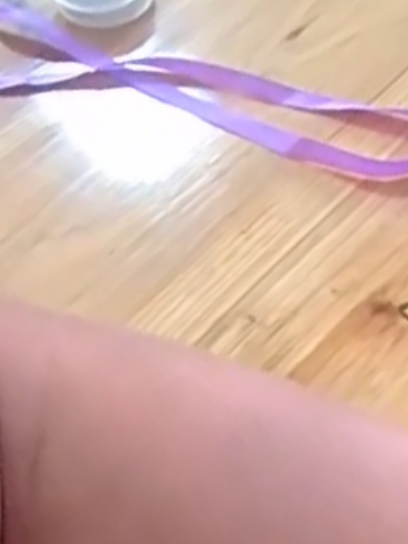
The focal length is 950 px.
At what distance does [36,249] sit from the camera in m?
0.39

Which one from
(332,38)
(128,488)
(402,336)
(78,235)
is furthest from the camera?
(332,38)

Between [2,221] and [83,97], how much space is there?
7.4 cm

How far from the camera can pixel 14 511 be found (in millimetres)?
242

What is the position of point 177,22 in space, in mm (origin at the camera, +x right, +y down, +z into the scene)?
(-13, -120, 449)

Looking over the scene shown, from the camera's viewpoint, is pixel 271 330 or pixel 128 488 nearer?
pixel 128 488

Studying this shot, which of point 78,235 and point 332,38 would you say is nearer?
point 78,235

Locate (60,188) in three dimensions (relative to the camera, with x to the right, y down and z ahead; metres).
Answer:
(-0.060, -0.035, 0.399)

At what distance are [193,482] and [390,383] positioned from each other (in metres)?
0.12

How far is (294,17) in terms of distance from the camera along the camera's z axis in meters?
0.45

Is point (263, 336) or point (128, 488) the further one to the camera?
point (263, 336)

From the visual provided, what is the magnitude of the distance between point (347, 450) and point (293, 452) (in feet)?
0.05

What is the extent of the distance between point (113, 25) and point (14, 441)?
0.27m

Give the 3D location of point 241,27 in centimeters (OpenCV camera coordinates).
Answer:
(1.8, -11.7, 44.6)

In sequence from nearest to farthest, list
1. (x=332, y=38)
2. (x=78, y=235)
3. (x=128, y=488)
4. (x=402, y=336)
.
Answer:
(x=128, y=488), (x=402, y=336), (x=78, y=235), (x=332, y=38)

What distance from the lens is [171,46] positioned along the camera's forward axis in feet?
1.44

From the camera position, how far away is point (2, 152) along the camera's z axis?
16.15 inches

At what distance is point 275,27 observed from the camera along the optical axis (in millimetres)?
447

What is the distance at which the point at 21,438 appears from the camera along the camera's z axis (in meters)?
0.24

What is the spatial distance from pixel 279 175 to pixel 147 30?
0.12 m

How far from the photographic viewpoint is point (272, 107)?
418 millimetres

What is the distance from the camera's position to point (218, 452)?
0.815 feet

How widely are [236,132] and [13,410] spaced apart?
19.8 cm
